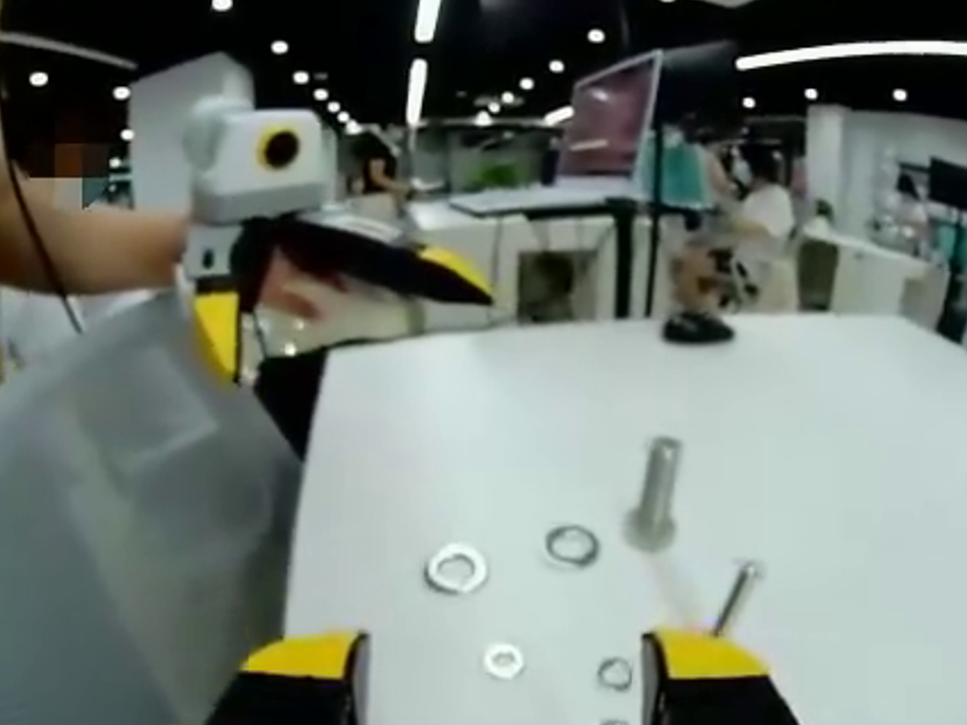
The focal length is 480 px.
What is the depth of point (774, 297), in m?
1.89
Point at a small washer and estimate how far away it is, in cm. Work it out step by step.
Pixel: (459, 552)
Edge pixels: (425, 568), (486, 568)
Size in the image = 486 - 425 = 61 px
Actual size ≈ 3.5 cm
Distance from the camera = focal length * actual size / size in the image = 480 * 3.5 / 61 = 27.5 cm
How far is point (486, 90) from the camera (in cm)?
393.0
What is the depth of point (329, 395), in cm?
46.6
